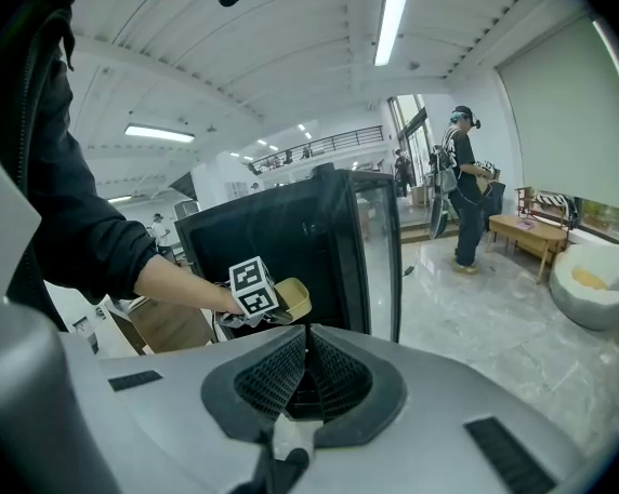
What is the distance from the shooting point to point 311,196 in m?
0.31

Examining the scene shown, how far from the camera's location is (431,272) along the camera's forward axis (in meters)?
1.62

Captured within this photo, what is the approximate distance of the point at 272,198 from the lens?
0.31 m

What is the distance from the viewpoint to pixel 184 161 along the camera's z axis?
325.9 cm

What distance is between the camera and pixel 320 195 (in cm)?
28.4

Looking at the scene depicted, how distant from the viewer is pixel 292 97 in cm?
232.4

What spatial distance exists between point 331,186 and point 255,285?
0.20 m

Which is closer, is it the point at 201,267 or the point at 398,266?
the point at 201,267

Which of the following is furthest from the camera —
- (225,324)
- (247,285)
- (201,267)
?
(201,267)

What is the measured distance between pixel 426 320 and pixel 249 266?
140.6 centimetres

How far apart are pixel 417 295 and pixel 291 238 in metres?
1.52

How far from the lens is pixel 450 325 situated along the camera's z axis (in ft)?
3.05

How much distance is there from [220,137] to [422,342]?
4.61m

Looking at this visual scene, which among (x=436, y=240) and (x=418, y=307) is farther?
(x=436, y=240)

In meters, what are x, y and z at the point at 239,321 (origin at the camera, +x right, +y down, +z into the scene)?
(-0.141, 0.152, 0.300)

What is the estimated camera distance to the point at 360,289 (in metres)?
0.31

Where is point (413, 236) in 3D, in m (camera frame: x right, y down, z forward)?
(1.836, -0.188, 2.598)
